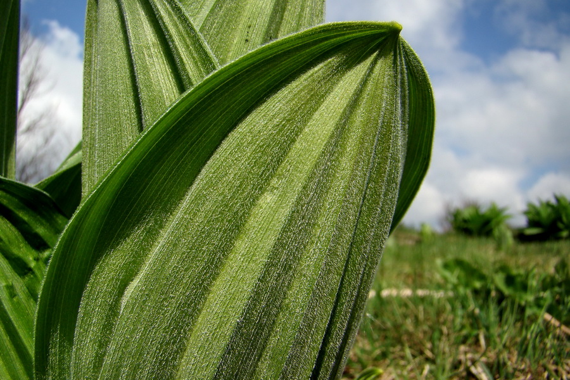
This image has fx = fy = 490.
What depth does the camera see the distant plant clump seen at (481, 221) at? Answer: I'd estimate 3.20m.
